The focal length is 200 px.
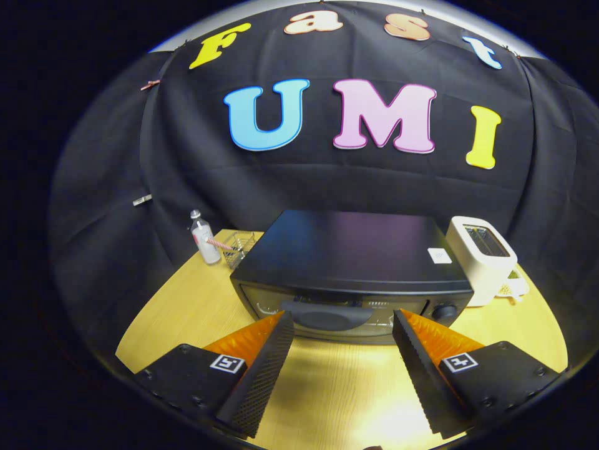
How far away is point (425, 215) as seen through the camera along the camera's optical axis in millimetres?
738

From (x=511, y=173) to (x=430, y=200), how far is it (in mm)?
499

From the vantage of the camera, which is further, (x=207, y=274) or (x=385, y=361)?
(x=207, y=274)

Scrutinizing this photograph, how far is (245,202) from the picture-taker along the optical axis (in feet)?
2.92

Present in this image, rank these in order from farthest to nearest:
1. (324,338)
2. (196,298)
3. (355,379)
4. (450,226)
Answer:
(196,298), (450,226), (324,338), (355,379)

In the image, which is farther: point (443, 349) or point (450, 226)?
point (450, 226)

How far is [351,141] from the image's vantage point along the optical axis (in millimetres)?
681

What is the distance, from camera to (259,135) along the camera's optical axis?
0.74 metres

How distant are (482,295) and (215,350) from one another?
474 millimetres

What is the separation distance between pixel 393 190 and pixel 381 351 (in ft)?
2.16

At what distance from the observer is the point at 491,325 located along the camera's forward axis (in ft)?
0.77

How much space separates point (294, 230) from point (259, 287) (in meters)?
0.14

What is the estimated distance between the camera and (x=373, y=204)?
775 millimetres

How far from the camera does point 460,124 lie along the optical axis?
521 millimetres

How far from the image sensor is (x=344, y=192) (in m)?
0.78

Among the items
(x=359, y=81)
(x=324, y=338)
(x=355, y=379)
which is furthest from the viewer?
(x=359, y=81)

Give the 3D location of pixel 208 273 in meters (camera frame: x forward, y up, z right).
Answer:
(0.568, -0.161, -0.286)

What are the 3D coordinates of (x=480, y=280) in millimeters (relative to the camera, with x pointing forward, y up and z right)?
(262, -123, 340)

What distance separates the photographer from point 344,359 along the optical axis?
10.84 inches

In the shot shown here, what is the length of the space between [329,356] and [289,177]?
0.71m

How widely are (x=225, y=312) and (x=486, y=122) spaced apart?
3.908 ft

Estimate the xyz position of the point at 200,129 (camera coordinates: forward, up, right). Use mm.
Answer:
(746, 483, -474)

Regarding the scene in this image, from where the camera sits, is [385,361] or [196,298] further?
[196,298]
